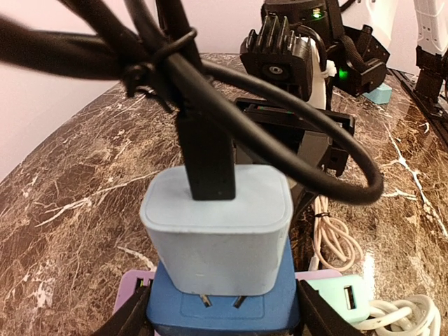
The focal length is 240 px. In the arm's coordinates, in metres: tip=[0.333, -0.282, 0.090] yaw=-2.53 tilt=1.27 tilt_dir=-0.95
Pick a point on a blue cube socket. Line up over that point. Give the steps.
Blue cube socket: at (176, 313)
Where the gripper would land: (223, 296)
Gap right in the image ~ -0.017 m
Gap up in the image ~ -0.011 m
Image right, in the arm's axes = (cos(yaw), sin(yaw)) = (cos(-2.53), sin(-2.53)) = (-0.819, -0.574)
Image up, in the arm's axes = (-sin(yaw), cos(yaw)) = (0.574, -0.819)
Move = gap right * image right + gap up * image up = -0.017 * (-0.819, -0.574) + (-0.011) * (0.574, -0.819) = (0.008, 0.019) m
New position = tip + move = (0.333, -0.282) + (0.008, 0.019) = (0.341, -0.263) m
Length of the move = sqrt(0.008**2 + 0.019**2) = 0.021 m
Lined up before the move (within 0.02 m)? 0.021 >= 0.02, so no
